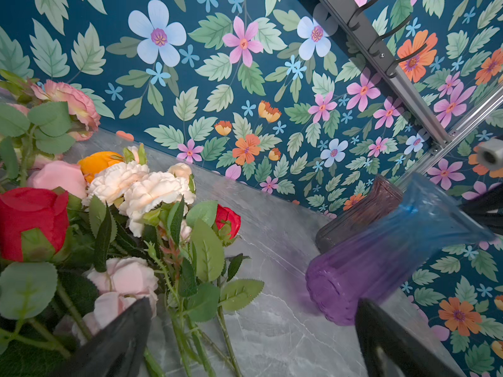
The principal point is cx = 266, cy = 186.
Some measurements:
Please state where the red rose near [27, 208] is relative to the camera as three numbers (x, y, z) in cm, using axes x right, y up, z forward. (-17.3, -1.3, 16.0)
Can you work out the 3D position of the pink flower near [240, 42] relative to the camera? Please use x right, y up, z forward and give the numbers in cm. (-2.7, 26.3, 39.8)
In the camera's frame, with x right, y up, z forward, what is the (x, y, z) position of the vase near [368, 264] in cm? (15.3, -9.4, 28.3)
